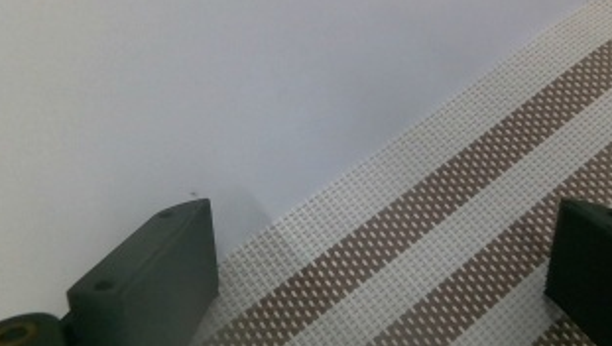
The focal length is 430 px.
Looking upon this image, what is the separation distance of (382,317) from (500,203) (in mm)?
42

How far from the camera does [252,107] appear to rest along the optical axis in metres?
0.125

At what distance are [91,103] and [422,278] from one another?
4.15 inches

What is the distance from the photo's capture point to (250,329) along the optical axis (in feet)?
0.325

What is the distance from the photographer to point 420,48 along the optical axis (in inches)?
5.07

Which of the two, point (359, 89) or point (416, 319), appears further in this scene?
point (359, 89)

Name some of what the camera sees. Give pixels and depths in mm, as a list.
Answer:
- striped placemat [518, 187]: 107 mm

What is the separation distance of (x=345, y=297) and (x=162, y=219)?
4.5cm

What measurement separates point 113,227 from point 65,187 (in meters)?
0.019

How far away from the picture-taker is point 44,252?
11.2 centimetres

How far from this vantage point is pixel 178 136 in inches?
4.85

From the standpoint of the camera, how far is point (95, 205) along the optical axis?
0.382 ft

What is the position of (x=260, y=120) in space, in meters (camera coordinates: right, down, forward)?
(-0.012, -0.015, 0.123)

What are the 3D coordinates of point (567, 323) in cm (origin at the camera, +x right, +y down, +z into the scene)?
(5.6, 3.2, 8.6)

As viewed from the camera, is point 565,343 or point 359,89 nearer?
point 565,343

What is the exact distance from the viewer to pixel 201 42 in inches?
5.40

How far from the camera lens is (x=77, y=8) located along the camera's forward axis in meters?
0.148

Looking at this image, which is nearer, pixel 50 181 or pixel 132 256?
pixel 132 256
